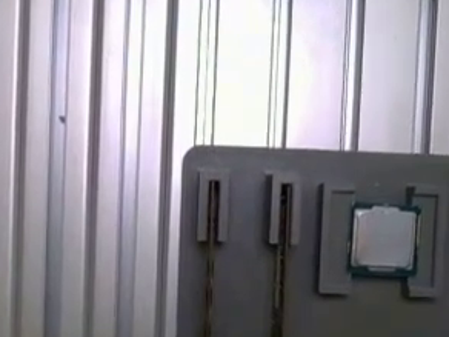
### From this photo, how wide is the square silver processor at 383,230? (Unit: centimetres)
3.3 centimetres

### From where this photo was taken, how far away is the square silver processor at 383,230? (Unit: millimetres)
312 millimetres

